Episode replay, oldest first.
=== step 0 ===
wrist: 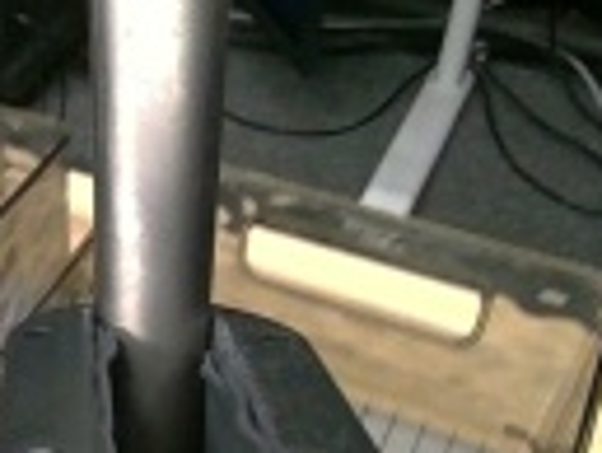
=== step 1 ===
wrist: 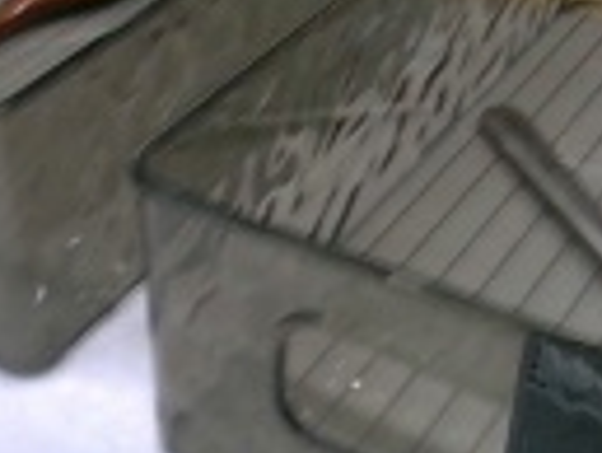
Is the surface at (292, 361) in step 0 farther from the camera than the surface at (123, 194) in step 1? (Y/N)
N
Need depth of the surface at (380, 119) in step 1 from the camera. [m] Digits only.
0.282
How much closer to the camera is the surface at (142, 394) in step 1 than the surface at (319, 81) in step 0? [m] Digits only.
1.516
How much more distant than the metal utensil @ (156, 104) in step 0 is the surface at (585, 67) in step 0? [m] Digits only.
1.695
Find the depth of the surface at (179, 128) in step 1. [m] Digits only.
0.198
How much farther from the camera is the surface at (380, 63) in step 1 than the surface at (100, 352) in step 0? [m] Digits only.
0.184
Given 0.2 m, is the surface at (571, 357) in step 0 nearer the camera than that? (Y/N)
N
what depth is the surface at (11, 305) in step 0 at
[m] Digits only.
0.349
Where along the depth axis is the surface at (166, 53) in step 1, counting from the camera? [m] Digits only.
0.246
